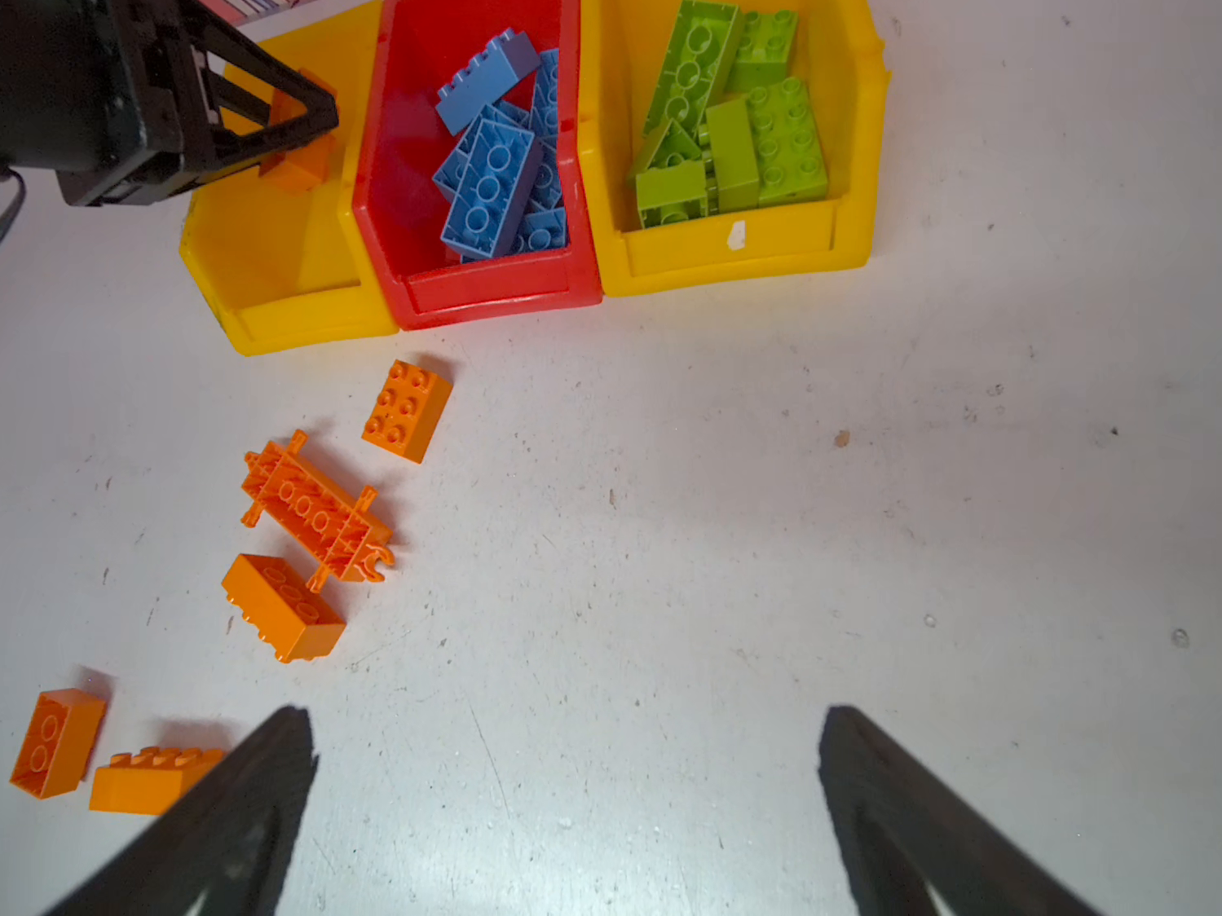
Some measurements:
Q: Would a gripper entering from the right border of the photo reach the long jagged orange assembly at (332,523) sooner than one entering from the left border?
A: No
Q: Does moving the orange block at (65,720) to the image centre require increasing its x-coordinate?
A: Yes
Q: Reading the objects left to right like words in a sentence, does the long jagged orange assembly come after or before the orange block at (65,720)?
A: After
